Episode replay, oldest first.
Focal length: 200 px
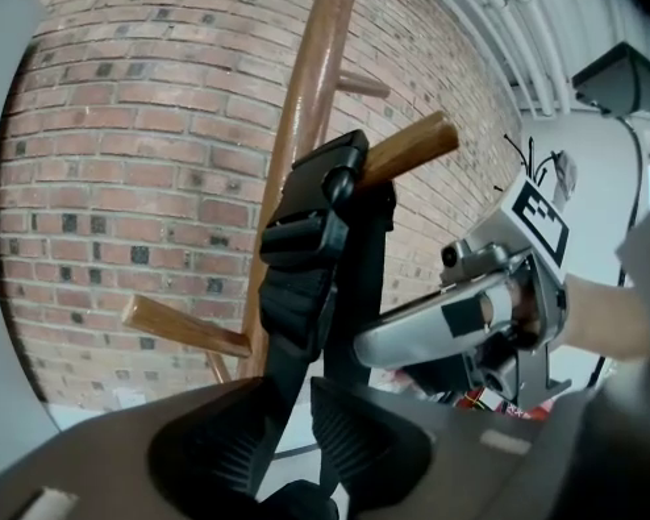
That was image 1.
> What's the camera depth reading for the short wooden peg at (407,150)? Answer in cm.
7.9
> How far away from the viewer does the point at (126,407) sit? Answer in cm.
32.4
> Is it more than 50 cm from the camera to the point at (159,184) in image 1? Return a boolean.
False
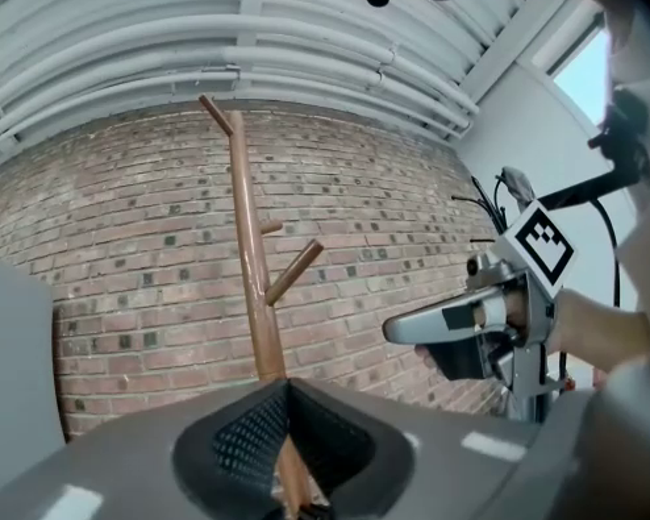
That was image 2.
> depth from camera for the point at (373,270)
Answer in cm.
72.6
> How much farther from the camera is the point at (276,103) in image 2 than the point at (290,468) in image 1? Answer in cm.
46.1
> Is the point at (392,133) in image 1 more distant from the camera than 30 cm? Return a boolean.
True
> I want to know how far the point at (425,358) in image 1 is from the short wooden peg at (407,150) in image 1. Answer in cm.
10.2
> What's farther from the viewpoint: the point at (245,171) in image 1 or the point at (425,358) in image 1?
point at (245,171) in image 1
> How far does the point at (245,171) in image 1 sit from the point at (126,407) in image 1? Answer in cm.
79.2
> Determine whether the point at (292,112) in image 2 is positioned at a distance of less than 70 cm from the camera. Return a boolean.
False
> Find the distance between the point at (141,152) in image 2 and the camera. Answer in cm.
56.9
